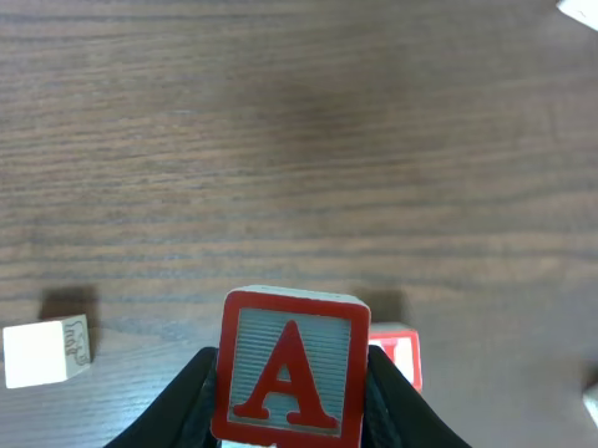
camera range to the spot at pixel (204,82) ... 250 millimetres
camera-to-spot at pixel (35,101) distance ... 242 millimetres
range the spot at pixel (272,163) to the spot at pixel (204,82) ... 66 millimetres
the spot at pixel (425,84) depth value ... 259 millimetres
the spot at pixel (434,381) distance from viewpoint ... 240 millimetres
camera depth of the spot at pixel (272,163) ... 247 millimetres
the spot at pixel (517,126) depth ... 260 millimetres
